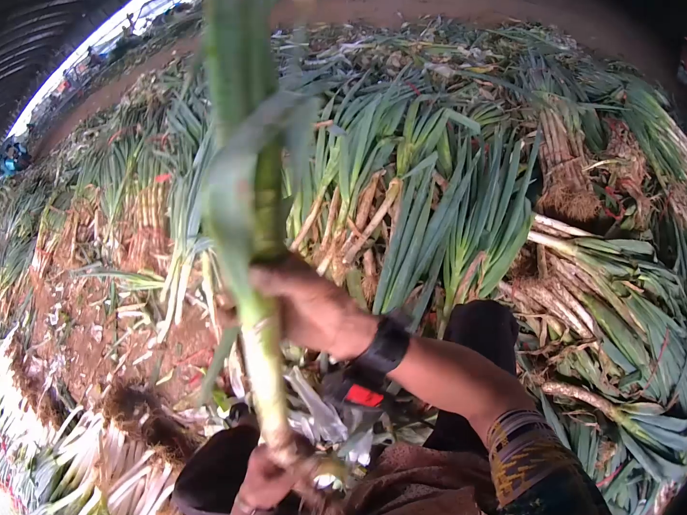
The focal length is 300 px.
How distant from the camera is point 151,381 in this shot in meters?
0.93

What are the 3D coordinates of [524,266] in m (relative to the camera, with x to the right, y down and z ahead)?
(0.531, 0.032, 0.744)

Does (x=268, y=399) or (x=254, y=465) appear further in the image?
(x=254, y=465)

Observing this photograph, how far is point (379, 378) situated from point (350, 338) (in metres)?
0.05

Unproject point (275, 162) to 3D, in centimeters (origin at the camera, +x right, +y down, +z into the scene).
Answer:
(-5.3, -7.5, 22.2)

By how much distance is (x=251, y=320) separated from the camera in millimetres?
224

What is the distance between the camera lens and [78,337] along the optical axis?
1.14m

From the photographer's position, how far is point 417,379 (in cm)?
26.8

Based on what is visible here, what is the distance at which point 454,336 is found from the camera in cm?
43.1

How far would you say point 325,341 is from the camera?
0.845 feet

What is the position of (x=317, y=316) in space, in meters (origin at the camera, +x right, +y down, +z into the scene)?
(-0.022, 0.050, 0.246)

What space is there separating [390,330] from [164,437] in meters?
1.03

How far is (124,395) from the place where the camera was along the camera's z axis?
887 millimetres

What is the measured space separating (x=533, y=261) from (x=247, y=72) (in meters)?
0.86

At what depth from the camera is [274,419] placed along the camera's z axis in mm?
247

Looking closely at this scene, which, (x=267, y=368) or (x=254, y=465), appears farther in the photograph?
(x=254, y=465)

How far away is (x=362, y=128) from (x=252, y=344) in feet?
2.30

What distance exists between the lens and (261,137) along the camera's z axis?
0.567 ft

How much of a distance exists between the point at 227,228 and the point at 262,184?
0.05m

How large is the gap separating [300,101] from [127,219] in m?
1.50
